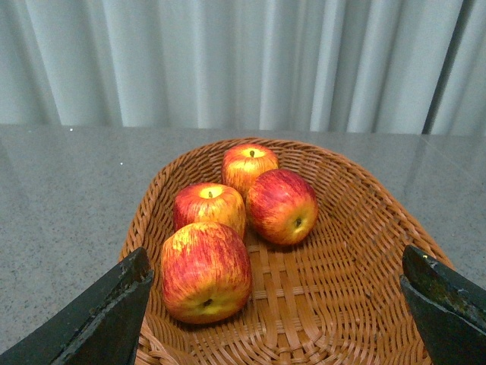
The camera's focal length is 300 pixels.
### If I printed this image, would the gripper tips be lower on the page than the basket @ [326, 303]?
No.

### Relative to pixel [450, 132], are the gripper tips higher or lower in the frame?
Lower.

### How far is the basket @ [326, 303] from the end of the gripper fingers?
17.8 centimetres.

